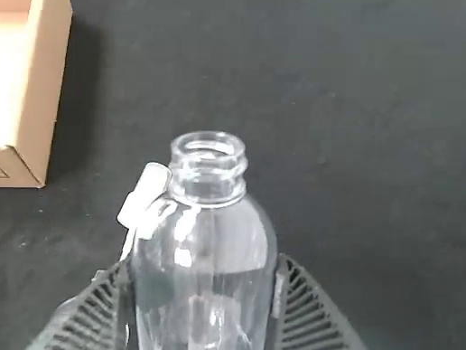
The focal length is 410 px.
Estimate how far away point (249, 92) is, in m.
0.282
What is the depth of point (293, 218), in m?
0.252
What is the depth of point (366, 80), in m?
0.284
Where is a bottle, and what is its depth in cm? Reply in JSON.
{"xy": [202, 264], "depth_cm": 10.2}
